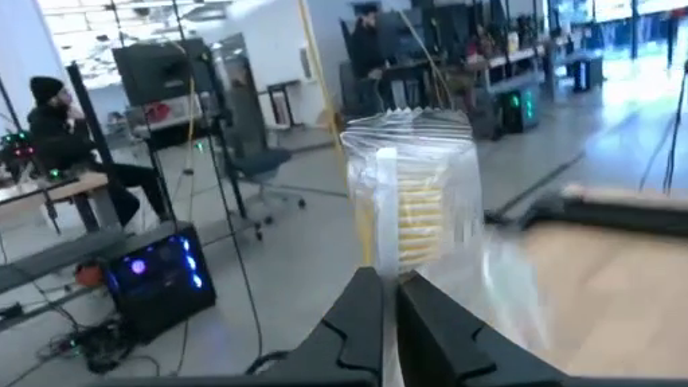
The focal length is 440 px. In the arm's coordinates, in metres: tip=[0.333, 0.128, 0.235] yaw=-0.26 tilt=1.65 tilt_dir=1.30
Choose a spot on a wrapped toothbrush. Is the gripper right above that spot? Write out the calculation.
Wrapped toothbrush: at (414, 204)
Where the gripper would land: (387, 284)
Gap right in the picture ~ 0.009 m
Gap up in the picture ~ -0.006 m (as if seen from straight overhead; perspective puts the point's pixel above the landing spot)
Picture right, in the arm's axes = (cos(yaw), sin(yaw)) = (cos(-0.26), sin(-0.26)) = (0.966, -0.257)
Picture up, in the arm's axes = (-sin(yaw), cos(yaw)) = (0.257, 0.966)
Move = gap right * picture right + gap up * picture up = 0.009 * (0.966, -0.257) + (-0.006) * (0.257, 0.966) = (0.007, -0.008) m
New position = tip + move = (0.333, 0.128) + (0.007, -0.008) = (0.340, 0.120) m
Distance to move = sqrt(0.007**2 + (-0.008)**2) = 0.011 m
Lined up (within 0.02 m)? 0.011 < 0.02, so yes
